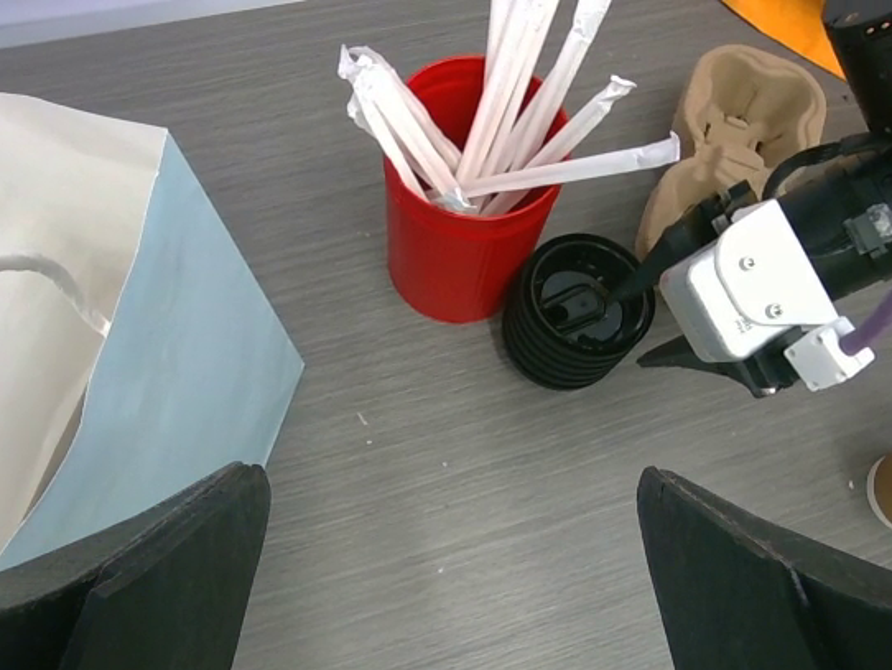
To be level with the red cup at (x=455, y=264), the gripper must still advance 234 mm.
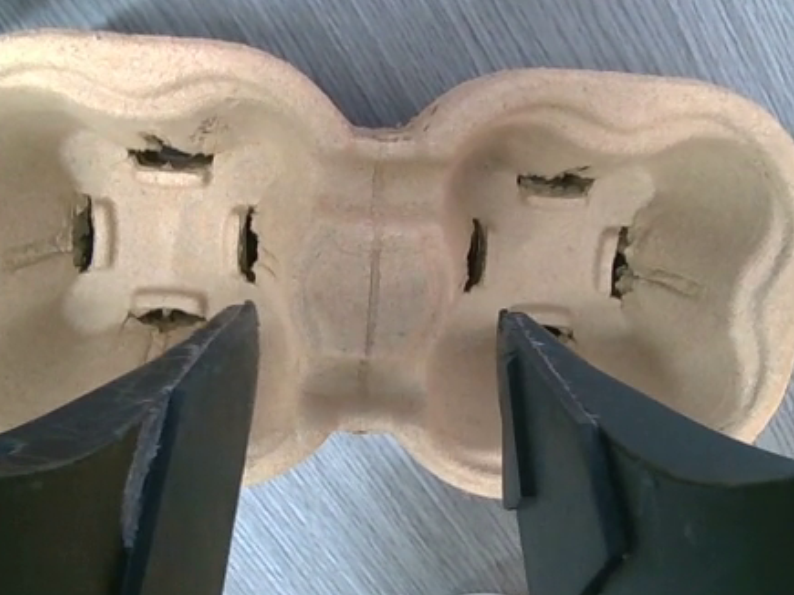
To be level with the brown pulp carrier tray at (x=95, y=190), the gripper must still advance 51 mm.
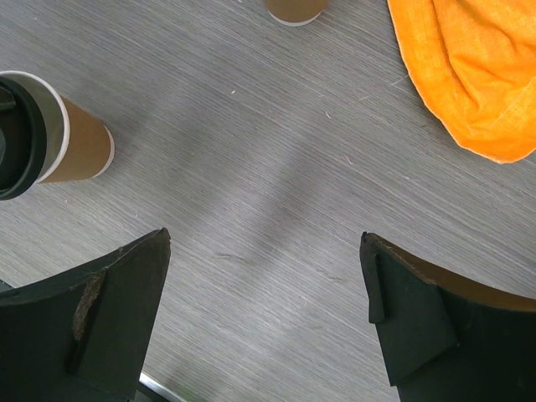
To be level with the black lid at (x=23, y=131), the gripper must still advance 91 mm.
